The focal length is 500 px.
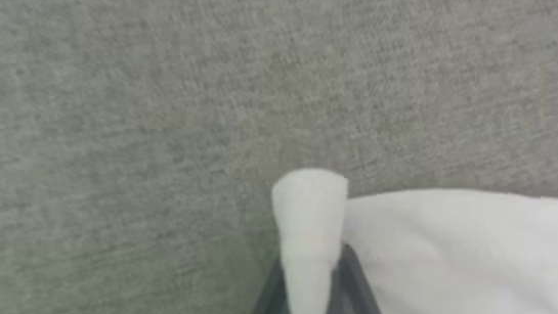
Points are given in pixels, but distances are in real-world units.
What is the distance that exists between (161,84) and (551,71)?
0.290ft

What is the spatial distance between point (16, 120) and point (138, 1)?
0.034 metres

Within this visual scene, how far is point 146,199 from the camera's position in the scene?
103 mm

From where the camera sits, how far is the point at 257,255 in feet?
0.337

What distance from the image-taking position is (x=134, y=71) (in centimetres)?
10.9

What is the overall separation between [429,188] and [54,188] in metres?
0.076

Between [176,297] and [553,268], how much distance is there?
81mm

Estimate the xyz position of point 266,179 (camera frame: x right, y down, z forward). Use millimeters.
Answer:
(-3, 5, 106)

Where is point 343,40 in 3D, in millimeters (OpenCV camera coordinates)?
(14, -26, 113)

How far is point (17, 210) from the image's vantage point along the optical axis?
0.333 feet

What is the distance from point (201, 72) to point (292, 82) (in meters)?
0.019

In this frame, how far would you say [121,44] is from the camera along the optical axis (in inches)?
4.32

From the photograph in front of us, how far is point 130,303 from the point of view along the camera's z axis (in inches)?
3.91

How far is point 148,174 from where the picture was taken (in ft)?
0.343

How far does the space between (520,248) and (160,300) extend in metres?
0.076

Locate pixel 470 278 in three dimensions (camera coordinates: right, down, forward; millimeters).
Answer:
(40, 26, 101)

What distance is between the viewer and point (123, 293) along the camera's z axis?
0.327 ft

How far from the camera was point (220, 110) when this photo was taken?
108 mm
